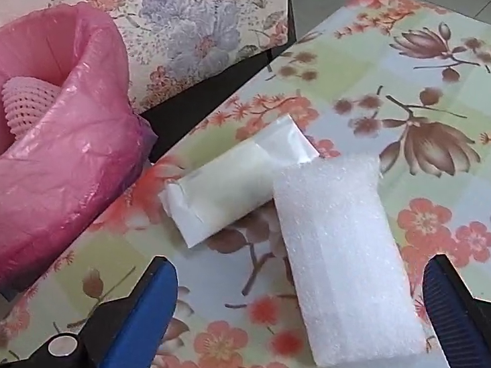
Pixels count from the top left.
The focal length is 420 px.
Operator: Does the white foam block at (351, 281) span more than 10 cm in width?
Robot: no
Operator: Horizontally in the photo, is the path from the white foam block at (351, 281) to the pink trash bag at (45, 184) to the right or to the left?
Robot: left
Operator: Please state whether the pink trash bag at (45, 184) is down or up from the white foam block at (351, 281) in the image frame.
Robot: up
